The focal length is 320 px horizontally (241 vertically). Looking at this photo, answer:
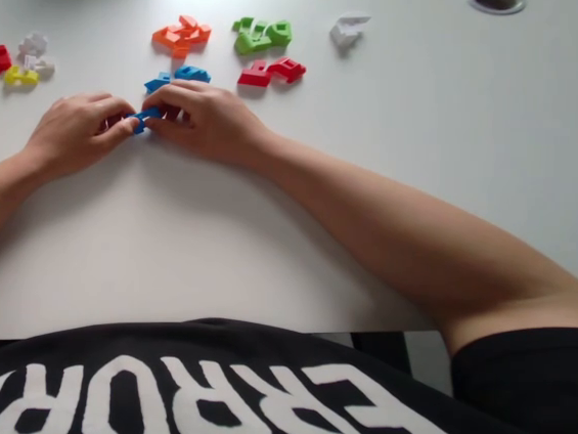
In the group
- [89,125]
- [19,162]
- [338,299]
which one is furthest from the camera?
[338,299]

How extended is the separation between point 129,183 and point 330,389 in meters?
0.271

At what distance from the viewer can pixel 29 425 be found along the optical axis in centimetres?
13.7

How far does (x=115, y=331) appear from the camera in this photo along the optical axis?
249 mm

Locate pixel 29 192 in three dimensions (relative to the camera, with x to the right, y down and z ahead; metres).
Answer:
(-0.227, -0.032, 0.240)

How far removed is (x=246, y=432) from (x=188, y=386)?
0.055 metres

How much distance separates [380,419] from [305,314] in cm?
10.5

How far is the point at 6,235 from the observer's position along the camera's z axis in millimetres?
228

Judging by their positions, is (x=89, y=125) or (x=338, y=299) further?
(x=338, y=299)

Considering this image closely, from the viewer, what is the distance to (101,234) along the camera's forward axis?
26.9cm

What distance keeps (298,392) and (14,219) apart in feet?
0.970

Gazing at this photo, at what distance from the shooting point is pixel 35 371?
0.627ft

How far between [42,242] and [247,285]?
0.658ft

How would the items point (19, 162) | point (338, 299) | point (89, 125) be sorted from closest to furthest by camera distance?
point (19, 162) < point (89, 125) < point (338, 299)

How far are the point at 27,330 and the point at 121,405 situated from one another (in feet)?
0.402

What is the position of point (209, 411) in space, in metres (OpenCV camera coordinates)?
(-0.039, 0.148, 0.188)

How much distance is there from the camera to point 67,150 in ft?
0.803

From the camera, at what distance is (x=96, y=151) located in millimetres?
268

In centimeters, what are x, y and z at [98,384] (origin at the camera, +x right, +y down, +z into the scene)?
(-12.0, 16.1, 19.8)

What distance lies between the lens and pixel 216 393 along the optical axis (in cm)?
21.6

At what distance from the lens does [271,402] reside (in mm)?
223
